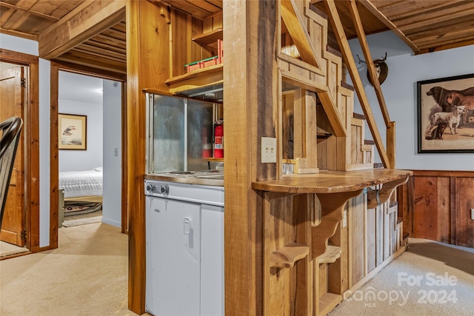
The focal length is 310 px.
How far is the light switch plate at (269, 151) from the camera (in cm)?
138.7
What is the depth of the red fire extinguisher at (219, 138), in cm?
241.6
